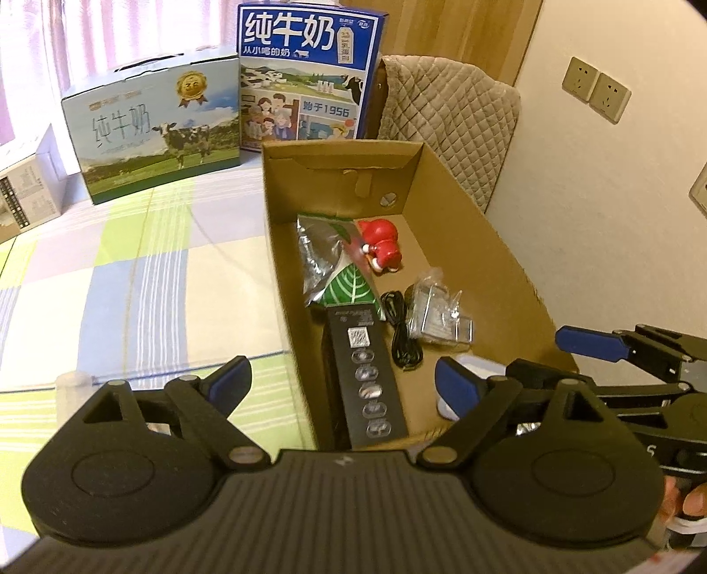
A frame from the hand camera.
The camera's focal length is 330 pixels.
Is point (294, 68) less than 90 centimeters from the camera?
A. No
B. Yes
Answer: B. Yes
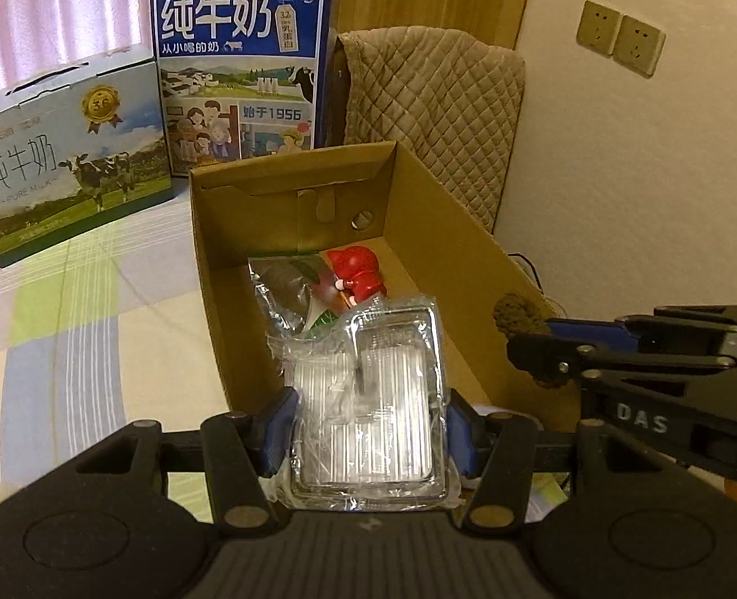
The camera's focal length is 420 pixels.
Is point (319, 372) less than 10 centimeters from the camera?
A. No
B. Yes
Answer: A. No
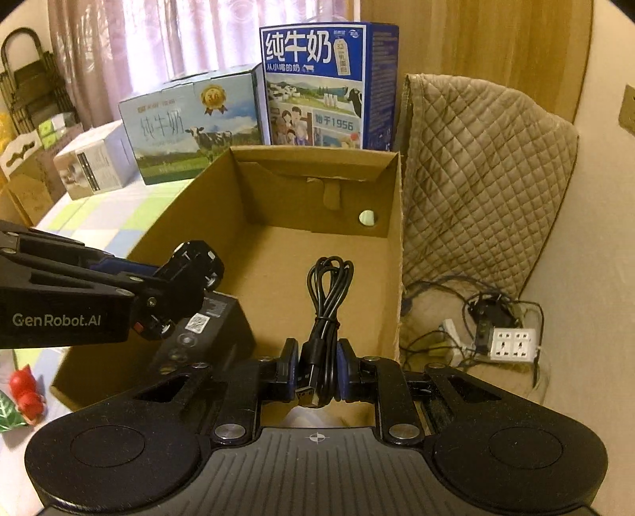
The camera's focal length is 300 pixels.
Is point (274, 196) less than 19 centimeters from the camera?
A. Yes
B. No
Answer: B. No
